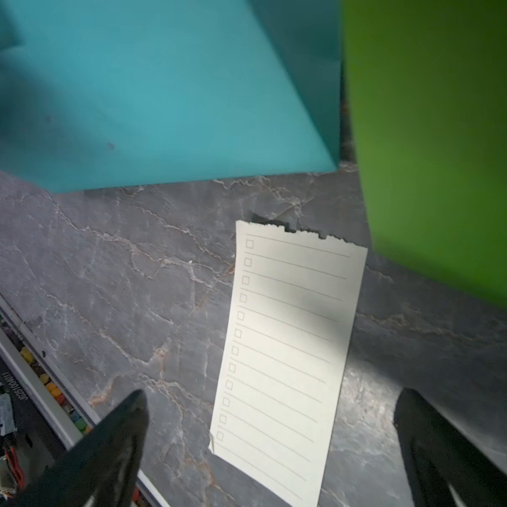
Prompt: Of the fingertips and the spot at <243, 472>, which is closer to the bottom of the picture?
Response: the spot at <243, 472>

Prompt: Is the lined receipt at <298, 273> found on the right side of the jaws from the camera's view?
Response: yes

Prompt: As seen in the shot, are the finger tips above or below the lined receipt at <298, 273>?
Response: below

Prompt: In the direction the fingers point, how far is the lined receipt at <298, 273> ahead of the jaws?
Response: 6.6 cm

